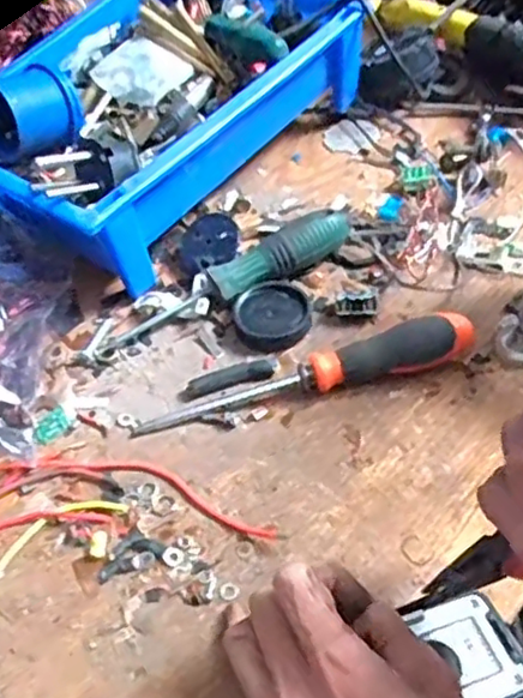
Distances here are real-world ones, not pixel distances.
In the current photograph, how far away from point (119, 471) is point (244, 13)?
1.364ft

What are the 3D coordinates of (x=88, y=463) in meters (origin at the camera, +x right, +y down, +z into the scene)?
(-0.107, 0.071, 0.442)

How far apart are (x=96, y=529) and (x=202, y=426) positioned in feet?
0.298

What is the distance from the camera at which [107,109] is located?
58.5 centimetres

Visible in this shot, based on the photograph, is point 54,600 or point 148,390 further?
point 148,390

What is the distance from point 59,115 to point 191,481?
0.287m

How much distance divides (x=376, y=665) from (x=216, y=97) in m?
0.456

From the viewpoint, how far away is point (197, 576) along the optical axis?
391mm

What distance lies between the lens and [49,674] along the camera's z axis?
1.206ft

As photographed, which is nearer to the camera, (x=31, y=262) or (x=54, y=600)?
(x=54, y=600)

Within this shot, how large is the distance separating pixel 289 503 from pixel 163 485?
7.7cm

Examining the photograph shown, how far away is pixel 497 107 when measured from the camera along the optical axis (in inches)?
24.70

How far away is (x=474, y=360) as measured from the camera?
46.6 cm

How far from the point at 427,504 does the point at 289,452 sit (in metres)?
0.087

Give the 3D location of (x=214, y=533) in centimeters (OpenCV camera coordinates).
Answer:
(-2.7, 10.5, 40.8)

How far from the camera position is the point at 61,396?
0.480 m

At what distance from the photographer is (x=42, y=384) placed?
1.586ft

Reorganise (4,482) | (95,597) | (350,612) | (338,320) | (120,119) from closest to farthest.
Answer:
(350,612)
(95,597)
(4,482)
(338,320)
(120,119)

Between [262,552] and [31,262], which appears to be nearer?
[262,552]

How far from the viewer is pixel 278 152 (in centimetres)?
63.2

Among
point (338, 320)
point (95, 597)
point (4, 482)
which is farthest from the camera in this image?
point (338, 320)

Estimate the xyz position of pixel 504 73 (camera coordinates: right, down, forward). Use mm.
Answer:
(210, -237, 643)

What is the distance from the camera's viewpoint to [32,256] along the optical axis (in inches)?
20.60
